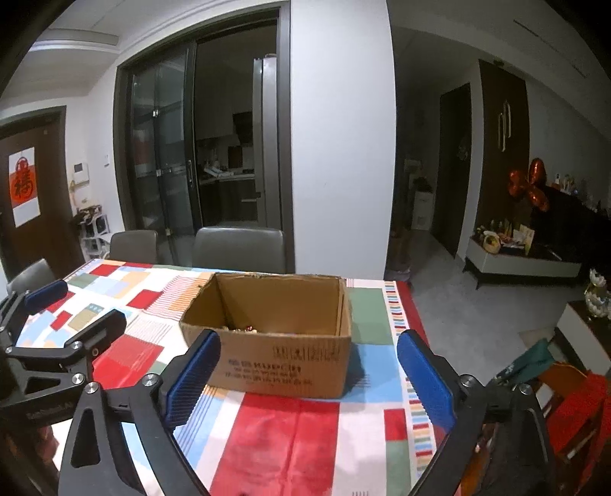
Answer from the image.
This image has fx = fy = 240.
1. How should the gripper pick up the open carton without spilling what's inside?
Grip it firmly by its sides without crushing them, and keep it level with the open top facing up.
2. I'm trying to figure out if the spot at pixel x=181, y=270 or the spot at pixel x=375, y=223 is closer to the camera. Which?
the spot at pixel x=181, y=270
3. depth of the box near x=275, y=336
268 mm
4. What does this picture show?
Black gripper arms with blue pads reach toward an open cardboard box on a table with a colourful patchwork cloth, in a home with grey chairs, a glass sliding door and a dark front door behind.
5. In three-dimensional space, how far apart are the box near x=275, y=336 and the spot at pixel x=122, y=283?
740 mm
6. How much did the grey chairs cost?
The photo can't show their price.
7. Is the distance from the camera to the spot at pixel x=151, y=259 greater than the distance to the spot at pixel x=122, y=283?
yes
